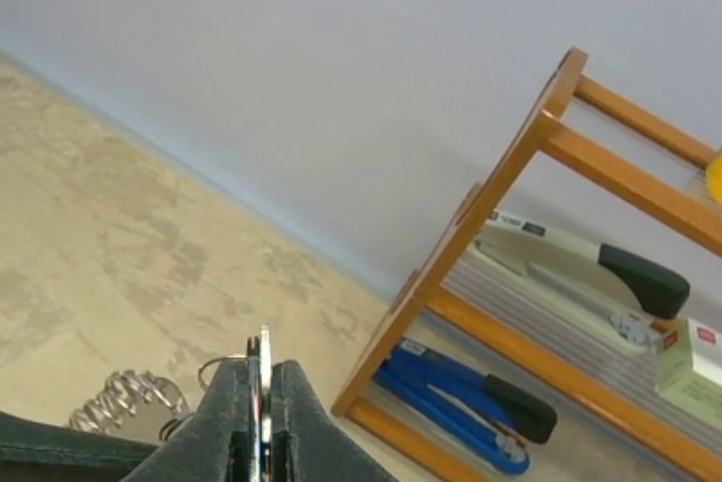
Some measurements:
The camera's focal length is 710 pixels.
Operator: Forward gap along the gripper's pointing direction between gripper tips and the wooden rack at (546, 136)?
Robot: Roughly 0.22 meters.
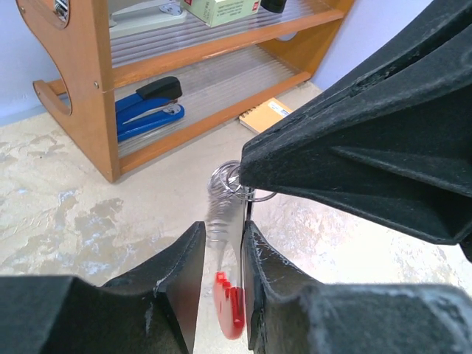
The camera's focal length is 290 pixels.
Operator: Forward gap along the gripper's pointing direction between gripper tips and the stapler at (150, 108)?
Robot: Roughly 0.27 meters.
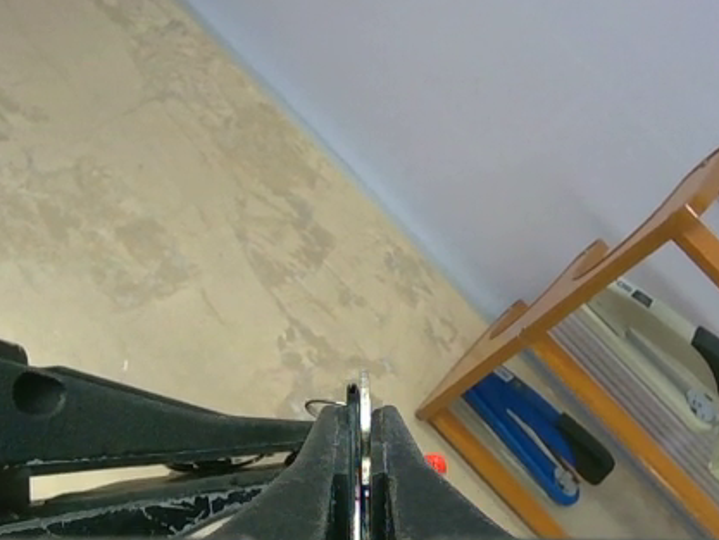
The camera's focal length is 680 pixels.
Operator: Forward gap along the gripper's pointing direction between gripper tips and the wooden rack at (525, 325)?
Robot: Roughly 0.24 meters.
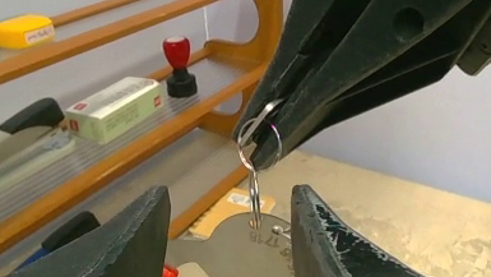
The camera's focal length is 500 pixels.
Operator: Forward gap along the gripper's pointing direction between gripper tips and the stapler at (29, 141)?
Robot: Roughly 0.24 meters.
